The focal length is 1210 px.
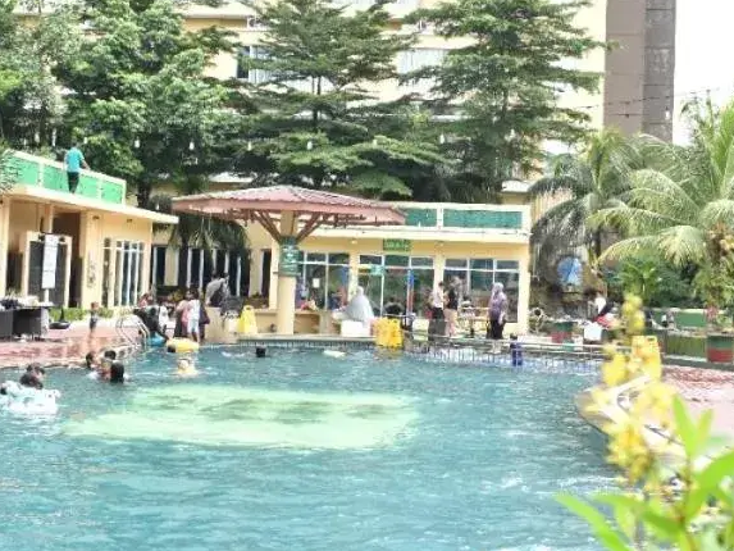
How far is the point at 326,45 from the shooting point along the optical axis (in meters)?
37.2

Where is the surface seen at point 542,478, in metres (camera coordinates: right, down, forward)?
(1.69, 1.94, 11.71)

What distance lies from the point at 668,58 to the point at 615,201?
63.3 ft

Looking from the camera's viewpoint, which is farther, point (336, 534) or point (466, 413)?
point (466, 413)

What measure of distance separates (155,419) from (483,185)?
24.4 m

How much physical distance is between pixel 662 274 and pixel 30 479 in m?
25.9

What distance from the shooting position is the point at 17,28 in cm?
3339

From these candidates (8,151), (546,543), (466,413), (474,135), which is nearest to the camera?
(546,543)

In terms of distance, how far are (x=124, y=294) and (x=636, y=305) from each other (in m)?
35.1

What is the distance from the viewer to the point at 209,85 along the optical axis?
36.7 meters

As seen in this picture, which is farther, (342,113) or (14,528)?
(342,113)

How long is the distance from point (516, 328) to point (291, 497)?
19.4 m

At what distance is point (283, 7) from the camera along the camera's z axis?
122 ft

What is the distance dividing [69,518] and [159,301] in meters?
28.6

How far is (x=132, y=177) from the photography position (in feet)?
123

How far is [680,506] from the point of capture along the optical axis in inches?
66.0

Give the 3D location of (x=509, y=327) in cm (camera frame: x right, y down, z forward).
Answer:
(340, 123, 2902)

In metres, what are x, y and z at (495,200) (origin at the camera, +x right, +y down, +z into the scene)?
(4.05, -2.38, 38.16)

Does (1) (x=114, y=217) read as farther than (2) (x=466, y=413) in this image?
Yes

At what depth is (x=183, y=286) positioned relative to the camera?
4036 centimetres

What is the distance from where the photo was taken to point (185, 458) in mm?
12251

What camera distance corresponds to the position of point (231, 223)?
39150mm

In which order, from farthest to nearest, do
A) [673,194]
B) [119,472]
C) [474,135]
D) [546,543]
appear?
[474,135]
[673,194]
[119,472]
[546,543]
